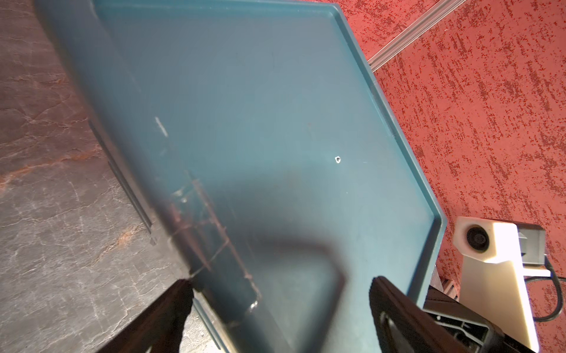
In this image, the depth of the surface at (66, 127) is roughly 22 cm.
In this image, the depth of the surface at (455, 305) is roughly 16 cm.
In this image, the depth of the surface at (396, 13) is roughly 54 cm.
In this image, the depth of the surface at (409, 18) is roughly 57 cm.
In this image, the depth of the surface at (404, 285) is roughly 13 cm.
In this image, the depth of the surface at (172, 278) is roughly 24 cm.
